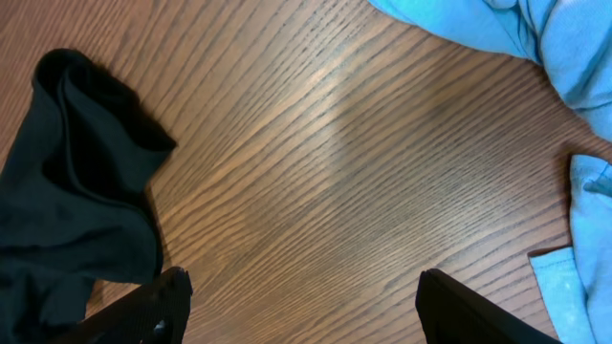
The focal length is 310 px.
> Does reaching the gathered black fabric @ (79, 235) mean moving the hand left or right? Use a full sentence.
The gathered black fabric @ (79, 235) lies to the gripper's left.
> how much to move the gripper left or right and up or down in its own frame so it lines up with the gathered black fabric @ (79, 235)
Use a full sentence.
The sideways and vertical offset from the gripper's axis to the gathered black fabric @ (79, 235) is 21.5 cm left and 10.7 cm down.
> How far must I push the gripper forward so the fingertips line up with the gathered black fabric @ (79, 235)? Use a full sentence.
To be level with the gathered black fabric @ (79, 235), the gripper must still advance 16.8 cm.
